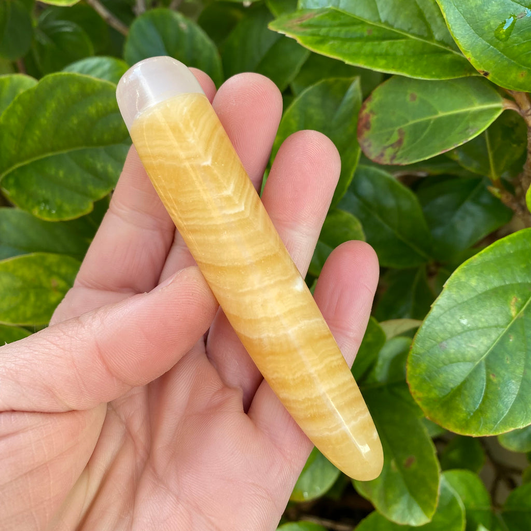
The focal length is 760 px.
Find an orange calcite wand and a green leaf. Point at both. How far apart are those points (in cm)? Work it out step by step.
Orange calcite wand: at (248, 261), depth ≈ 20.7 cm
Green leaf: at (379, 37), depth ≈ 22.3 cm
Offset across the image ≈ 7.6 cm
Depth offset = 22.3 - 20.7 = 1.6 cm
Straight-line distance = √(offset across the image² + depth offset²) = √(7.6² + 1.6²) = 7.8 cm
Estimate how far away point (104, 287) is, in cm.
24.4
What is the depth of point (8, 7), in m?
0.285
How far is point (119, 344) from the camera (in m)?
0.198
